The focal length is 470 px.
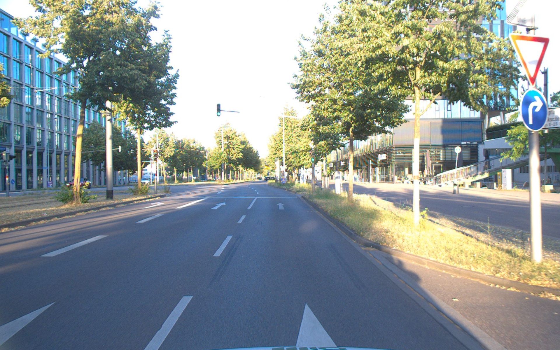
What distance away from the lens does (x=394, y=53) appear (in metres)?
10.3

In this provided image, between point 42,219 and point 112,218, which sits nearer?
point 42,219

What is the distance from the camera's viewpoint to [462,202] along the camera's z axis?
78.8ft

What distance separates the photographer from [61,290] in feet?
20.5

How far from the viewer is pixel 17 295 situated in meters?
5.85

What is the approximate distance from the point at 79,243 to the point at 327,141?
20210 mm

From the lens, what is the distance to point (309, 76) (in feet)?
63.9

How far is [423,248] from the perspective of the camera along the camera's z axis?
340 inches

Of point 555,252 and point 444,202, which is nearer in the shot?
point 555,252

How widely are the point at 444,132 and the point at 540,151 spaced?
23.6m

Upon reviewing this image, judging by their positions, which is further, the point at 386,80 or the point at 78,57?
the point at 78,57

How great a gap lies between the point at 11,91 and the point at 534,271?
32.0m

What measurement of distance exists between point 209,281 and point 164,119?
27377 millimetres

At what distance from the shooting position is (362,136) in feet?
73.3

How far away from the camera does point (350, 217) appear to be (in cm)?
1308

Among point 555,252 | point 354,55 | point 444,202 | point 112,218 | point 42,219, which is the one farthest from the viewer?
point 444,202

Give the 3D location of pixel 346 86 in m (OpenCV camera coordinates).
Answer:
(2.61, -3.42, 19.75)

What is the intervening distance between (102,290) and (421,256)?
16.9 ft

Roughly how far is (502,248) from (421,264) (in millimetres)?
1755

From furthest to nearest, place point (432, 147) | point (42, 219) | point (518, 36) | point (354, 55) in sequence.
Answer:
point (432, 147) → point (42, 219) → point (354, 55) → point (518, 36)

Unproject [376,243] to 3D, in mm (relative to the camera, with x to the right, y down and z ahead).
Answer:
(1919, 1438, 9883)

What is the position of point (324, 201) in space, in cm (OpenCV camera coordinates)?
(179, 127, 2130)

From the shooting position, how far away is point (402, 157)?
6423 cm
